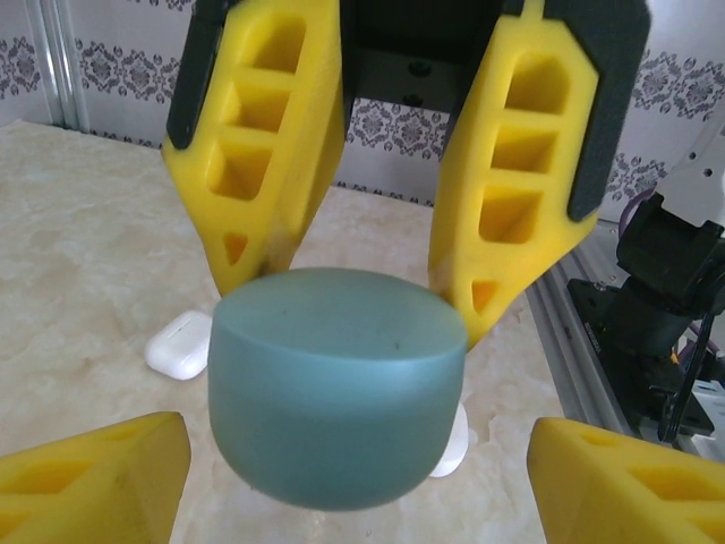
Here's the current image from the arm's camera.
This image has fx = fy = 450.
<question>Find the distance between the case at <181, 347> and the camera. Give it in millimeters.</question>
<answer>316 mm</answer>
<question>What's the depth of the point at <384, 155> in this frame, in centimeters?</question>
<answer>68.3 cm</answer>
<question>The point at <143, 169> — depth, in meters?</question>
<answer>0.573 m</answer>
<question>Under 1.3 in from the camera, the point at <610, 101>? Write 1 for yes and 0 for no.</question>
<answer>0</answer>
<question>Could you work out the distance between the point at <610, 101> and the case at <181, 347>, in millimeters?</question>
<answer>303 mm</answer>
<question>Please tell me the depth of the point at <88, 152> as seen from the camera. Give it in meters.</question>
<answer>0.586 m</answer>
